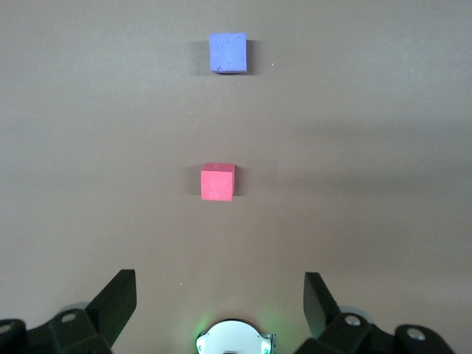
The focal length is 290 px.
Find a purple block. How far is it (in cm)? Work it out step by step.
Position in the image: (226, 46)
Endpoints: (227, 33), (228, 73)
Apparent size = sqrt((228 - 227)**2 + (73 - 33)**2) = 40 px
Actual size ~ 6.3 cm
Distance from the camera = focal length * actual size / apparent size = 290 * 6.3 / 40 = 45.7 cm
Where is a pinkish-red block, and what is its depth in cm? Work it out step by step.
Position in the image: (217, 175)
Endpoints: (216, 200), (218, 163)
Apparent size = sqrt((218 - 216)**2 + (200 - 163)**2) = 37 px
Actual size ~ 7.5 cm
Distance from the camera = focal length * actual size / apparent size = 290 * 7.5 / 37 = 58.8 cm
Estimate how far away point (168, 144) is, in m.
0.588
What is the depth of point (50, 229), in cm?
66.2
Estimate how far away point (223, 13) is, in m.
0.511
